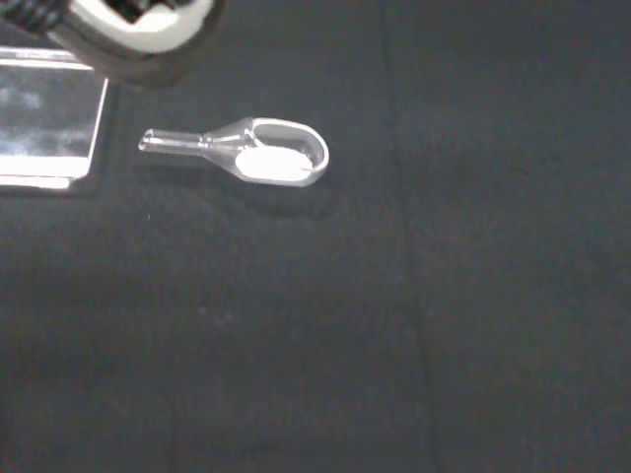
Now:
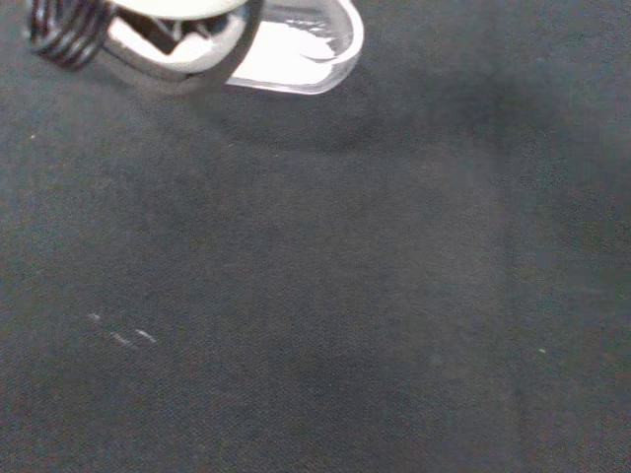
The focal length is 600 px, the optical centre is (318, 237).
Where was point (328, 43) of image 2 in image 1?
[309, 158]
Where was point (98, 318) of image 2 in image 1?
[205, 312]
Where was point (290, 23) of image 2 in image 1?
[288, 145]
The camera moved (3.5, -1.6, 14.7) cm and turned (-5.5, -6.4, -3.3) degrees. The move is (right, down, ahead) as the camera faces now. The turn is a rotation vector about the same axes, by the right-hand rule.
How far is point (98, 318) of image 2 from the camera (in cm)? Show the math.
Match in image 1: (205, 312)
Lens distortion: small
With the camera's turn undone = (205, 312) rotated by (5.5, 6.4, 3.3) degrees = (271, 249)
Parallax in x = 271 - 98 = 173 px
Pixels from centre = 271 - 318 = -47 px
Depth = (focal length * move right - pixels from centre * move ahead) / parallax = (600 * 3.5 - (-47) * 14.7) / 173 = (2100 - (-690.9)) / 173 = 2790.9 / 173 = 16.1 cm
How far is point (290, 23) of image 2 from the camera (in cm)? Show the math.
Match in image 1: (288, 145)
Lens distortion: small
With the camera's turn undone = (288, 145) rotated by (5.5, 6.4, 3.3) degrees = (362, 85)
Parallax in x = 362 - 290 = 72 px
Pixels from centre = 362 - 318 = 44 px
Depth = (focal length * move right - pixels from centre * move ahead) / parallax = (600 * 3.5 - 44 * 14.7) / 72 = (2100 - 646.8) / 72 = 1453.2 / 72 = 20.2 cm
